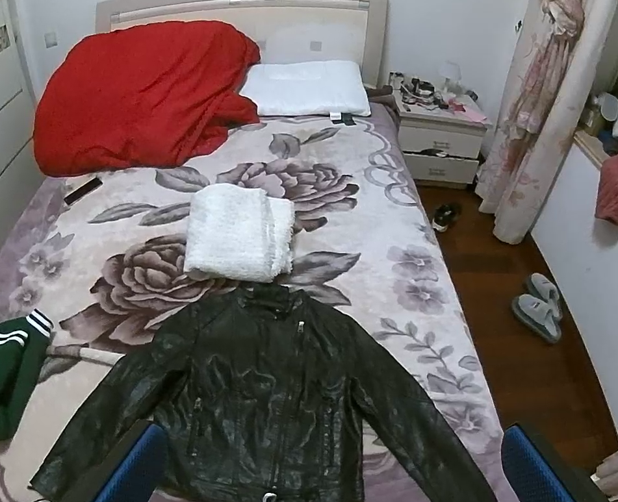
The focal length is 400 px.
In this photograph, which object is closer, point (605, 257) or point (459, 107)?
point (605, 257)

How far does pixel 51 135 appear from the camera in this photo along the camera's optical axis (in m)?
1.343

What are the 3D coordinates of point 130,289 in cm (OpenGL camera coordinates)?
(-47.1, -8.9, -97.0)

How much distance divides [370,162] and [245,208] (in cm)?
64.1

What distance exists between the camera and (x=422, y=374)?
82.8cm

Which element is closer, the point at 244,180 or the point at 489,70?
the point at 244,180

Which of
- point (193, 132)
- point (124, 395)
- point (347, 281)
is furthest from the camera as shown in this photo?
point (193, 132)

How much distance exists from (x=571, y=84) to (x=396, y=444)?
1504 mm

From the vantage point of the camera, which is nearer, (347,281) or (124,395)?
(124,395)

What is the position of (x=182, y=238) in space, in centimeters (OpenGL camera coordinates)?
(-36.5, 4.4, -111.6)

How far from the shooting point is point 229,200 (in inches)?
40.09

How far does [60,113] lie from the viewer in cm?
133.9

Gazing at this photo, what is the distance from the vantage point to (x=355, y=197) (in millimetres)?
1296

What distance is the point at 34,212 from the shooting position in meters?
1.228

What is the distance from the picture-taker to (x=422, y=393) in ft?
2.498

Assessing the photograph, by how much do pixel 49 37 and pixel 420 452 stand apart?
255.6cm

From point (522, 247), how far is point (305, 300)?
1.423 meters

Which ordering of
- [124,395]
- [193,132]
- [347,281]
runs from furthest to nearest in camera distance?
[193,132], [347,281], [124,395]

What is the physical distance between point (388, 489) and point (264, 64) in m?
1.809

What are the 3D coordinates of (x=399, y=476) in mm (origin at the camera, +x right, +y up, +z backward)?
(170, -427, -654)

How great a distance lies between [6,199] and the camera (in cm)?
164.1

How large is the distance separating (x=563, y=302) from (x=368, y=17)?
1633 mm

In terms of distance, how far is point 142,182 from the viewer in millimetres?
1315
